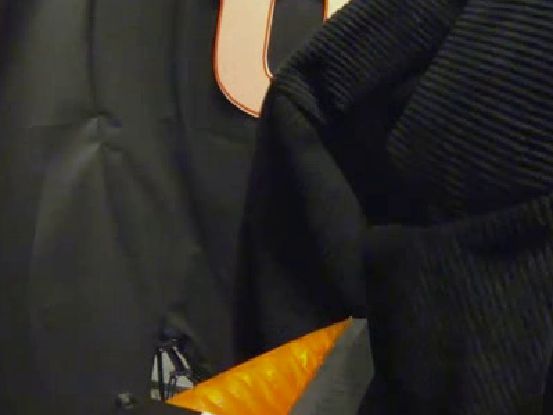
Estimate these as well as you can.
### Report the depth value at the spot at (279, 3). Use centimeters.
73.7 centimeters

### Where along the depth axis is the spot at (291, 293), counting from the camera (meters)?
0.209 meters

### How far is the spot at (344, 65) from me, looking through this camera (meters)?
0.172 meters

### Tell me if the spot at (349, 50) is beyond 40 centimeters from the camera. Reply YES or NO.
NO

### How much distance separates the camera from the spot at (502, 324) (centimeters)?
12.6 centimeters

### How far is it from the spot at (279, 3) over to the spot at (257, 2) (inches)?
1.7 inches

